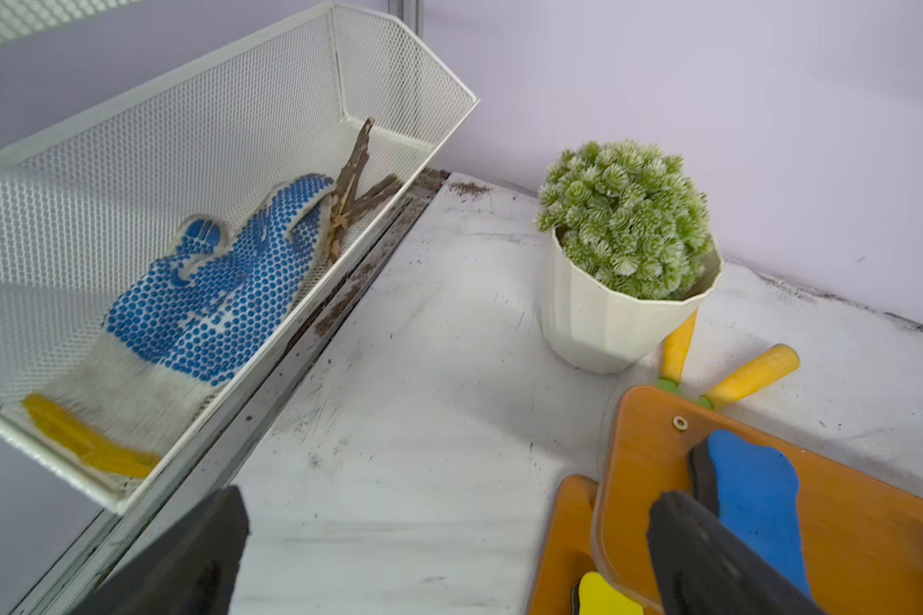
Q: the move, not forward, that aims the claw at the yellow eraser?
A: 9.8 cm right and 20.4 cm down, roughly.
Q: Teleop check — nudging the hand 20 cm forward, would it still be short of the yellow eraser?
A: Nope
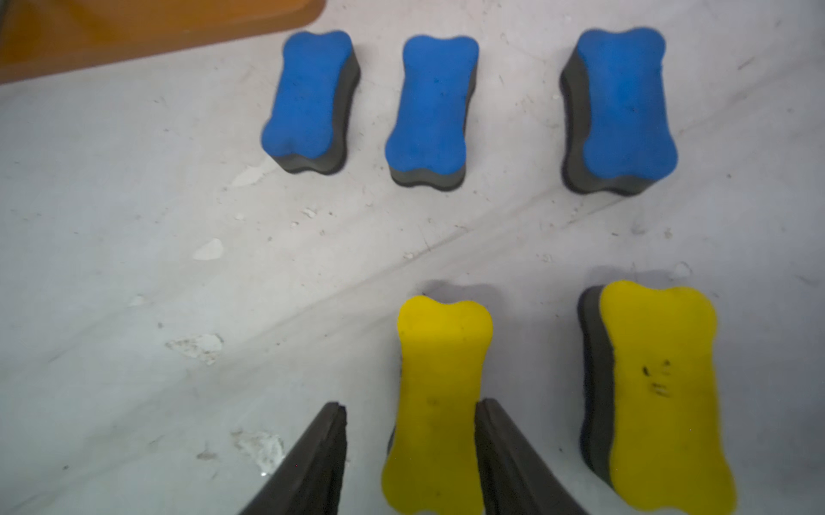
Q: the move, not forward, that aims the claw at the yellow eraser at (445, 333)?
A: 1.4 cm right and 1.1 cm up, roughly.
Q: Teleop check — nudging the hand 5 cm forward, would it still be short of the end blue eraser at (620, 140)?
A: Yep
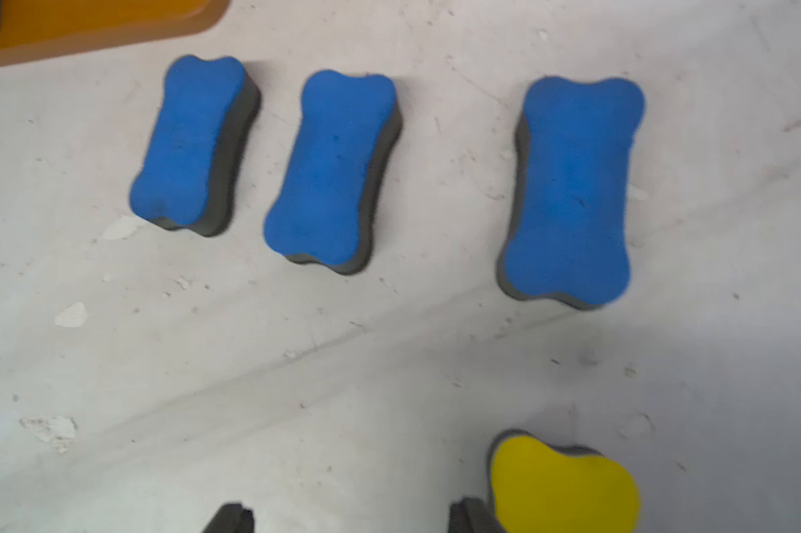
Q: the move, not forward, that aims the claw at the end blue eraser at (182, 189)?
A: 6.7 cm left and 3.4 cm up, roughly.
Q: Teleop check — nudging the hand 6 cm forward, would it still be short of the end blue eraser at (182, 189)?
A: Yep
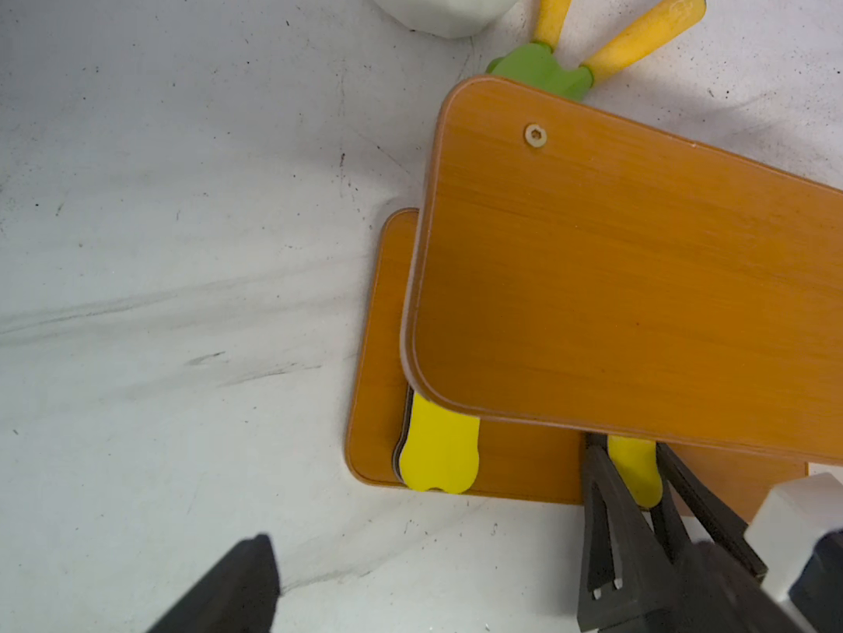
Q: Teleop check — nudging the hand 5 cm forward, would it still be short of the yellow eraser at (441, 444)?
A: Yep
